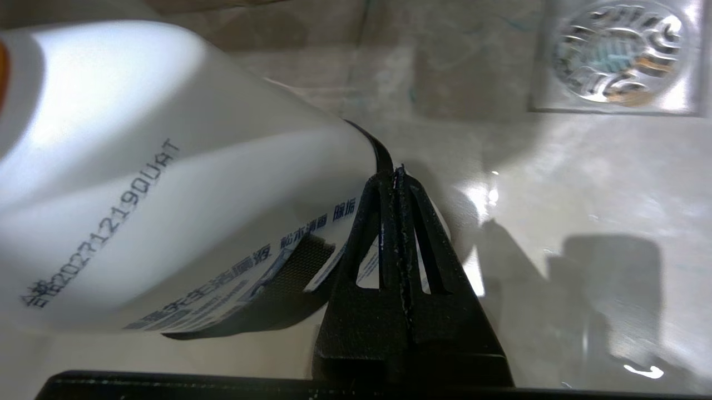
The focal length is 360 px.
What is the distance between the surface at column 596, row 176 and the surface at column 499, row 232, measured point to point? (Unit: millimetres)

about 59 mm

Where along the depth axis is the metal floor drain at column 617, row 53, counting from the camera? (Unit: millimetres)

about 204 mm

how about the surface at column 488, row 160, is it farther than 400 mm from the camera

no

what's the real distance the surface at column 488, row 160 to the surface at column 568, row 81
(Unit: millimetres)

about 64 mm

If I drew a straight line from the metal floor drain at column 617, row 53 to the surface at column 471, row 89, how long would it be? (Unit: millimetres)

about 81 mm

